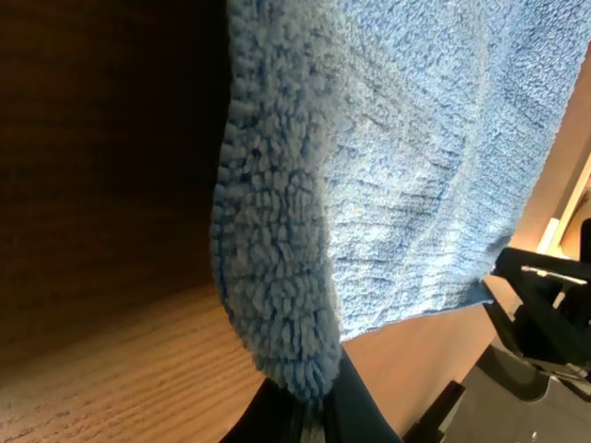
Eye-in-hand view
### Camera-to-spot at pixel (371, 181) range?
Around 12.8 centimeters

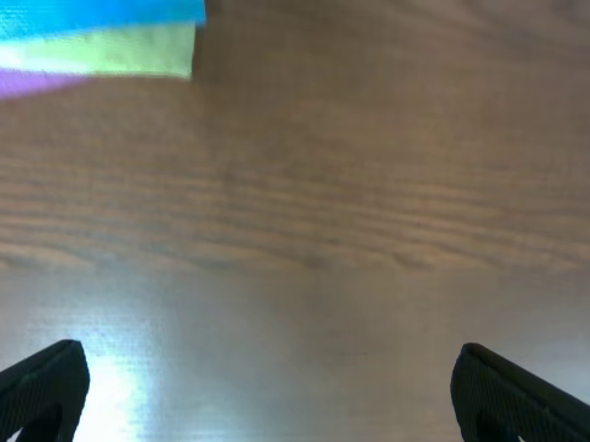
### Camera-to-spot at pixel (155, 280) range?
Around 29.3 centimeters

